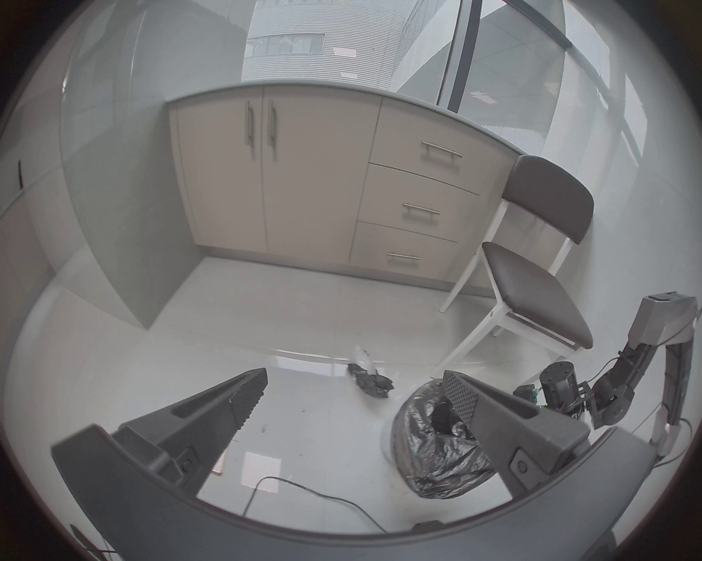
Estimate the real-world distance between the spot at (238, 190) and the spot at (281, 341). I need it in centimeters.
Approximately 60.4 centimeters.
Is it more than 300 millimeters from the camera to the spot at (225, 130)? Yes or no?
yes
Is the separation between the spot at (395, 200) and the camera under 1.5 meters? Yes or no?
yes
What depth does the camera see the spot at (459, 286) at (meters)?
Around 0.775 meters.
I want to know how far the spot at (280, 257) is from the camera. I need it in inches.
Roughly 35.7 inches from the viewpoint.
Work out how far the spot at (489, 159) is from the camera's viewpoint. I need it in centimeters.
Its depth is about 51.5 centimeters.
